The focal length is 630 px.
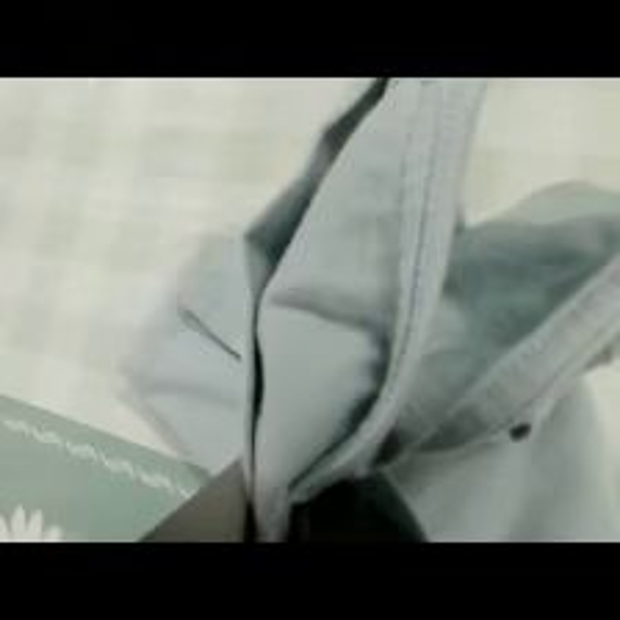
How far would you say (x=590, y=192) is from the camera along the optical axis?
1.151 feet

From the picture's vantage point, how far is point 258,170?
0.45 metres

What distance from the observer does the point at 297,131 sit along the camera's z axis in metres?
0.44

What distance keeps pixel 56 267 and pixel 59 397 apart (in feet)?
0.36

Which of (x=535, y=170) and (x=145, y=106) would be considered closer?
(x=535, y=170)

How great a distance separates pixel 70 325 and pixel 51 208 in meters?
0.11

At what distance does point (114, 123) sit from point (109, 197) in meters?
0.07

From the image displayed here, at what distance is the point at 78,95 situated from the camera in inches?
21.48

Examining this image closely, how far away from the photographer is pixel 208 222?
0.46 m

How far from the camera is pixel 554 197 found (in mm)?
357

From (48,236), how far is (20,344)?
0.306 feet

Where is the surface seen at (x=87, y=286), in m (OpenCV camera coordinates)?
(-0.144, -0.046, 0.504)

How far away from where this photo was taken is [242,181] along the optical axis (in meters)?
0.46

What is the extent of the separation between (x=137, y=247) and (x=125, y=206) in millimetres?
39

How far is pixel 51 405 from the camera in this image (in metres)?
0.50

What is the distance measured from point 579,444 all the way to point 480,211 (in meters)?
0.14

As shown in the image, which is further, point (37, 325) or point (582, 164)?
point (37, 325)

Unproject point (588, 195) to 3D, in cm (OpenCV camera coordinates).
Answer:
(17.5, -8.2, 35.0)

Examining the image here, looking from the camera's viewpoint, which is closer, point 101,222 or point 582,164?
point 582,164

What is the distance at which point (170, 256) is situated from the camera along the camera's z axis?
472mm

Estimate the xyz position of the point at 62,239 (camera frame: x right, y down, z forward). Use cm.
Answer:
(-17.1, -8.7, 52.6)
